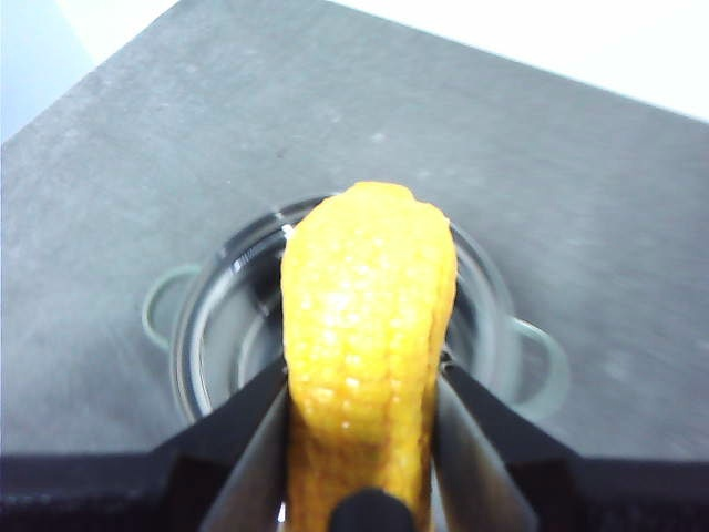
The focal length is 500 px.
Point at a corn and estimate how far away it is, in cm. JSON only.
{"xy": [368, 279], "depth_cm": 9.9}
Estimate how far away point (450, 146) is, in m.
0.60
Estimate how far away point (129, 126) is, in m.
0.66
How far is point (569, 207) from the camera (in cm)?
54.5
